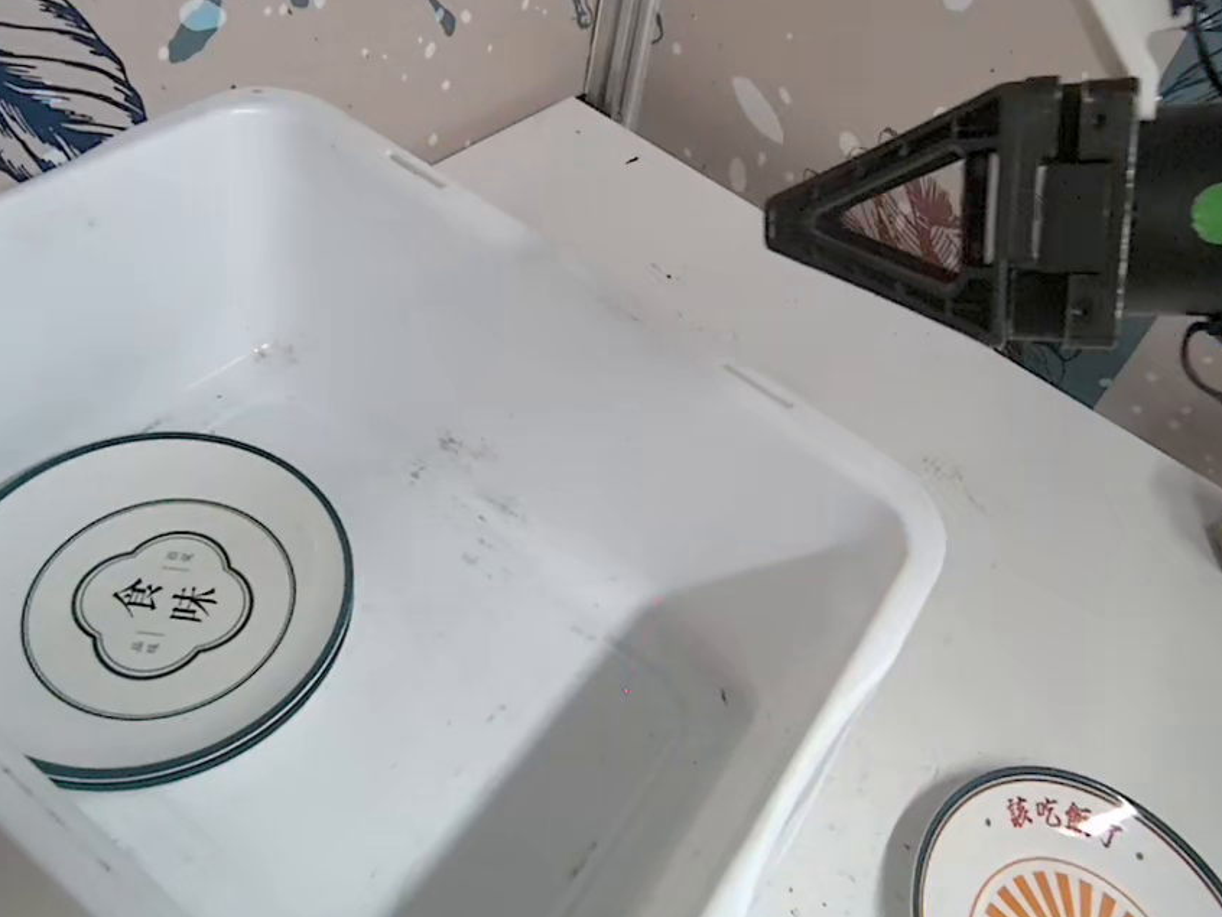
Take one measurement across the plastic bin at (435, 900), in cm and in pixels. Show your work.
Real span ≈ 30.9 cm
Opposite edges: (30, 854), (583, 278)
Apparent span = sqrt((583 - 30)^2 + (854 - 278)^2) = 798 px
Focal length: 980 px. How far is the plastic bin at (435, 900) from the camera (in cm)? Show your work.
Distance = focal length * real span / apparent span = 980 * 30.9 / 798 = 37.9 cm
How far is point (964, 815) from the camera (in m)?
0.491
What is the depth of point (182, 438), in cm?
51.1
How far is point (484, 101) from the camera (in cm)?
81.2
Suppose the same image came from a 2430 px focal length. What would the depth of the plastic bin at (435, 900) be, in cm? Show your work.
Distance = focal length * real span / apparent span = 2430 * 30.9 / 798 = 94.1 cm
